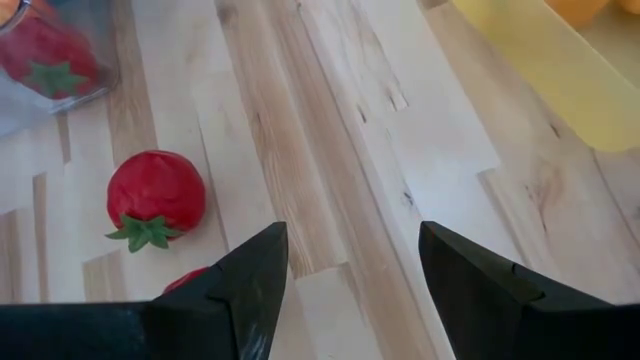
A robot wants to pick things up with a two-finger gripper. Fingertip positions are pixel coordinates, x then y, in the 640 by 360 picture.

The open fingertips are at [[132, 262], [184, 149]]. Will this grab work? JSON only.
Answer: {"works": true}

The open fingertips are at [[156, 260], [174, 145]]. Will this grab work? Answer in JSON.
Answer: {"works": true}

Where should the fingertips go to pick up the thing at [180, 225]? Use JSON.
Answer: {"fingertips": [[156, 256], [173, 149]]}

